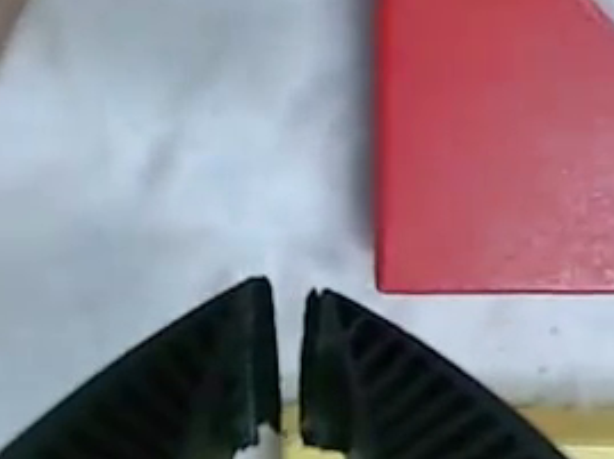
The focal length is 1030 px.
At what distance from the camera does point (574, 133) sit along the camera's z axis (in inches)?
5.29

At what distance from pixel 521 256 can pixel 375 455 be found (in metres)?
0.048

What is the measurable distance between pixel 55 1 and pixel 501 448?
0.083 m

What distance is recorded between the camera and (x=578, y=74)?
0.131m

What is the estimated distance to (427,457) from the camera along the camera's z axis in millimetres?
103

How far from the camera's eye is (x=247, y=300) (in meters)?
0.126

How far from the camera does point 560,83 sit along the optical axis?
0.431 ft

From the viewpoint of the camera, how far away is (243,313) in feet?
0.406

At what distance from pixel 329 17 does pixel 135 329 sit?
0.058m

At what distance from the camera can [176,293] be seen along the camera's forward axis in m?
0.157

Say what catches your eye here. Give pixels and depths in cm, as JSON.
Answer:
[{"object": "red triangle", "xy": [542, 147], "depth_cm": 13.5}]

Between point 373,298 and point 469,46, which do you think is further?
point 373,298

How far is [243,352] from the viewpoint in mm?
119

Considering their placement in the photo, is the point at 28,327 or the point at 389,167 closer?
the point at 389,167

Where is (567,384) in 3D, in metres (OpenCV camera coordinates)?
(0.041, 0.024, 0.161)

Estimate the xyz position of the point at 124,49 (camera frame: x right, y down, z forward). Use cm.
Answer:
(-2.5, -2.5, 14.1)

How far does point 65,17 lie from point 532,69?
63mm

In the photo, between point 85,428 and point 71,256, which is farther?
point 71,256
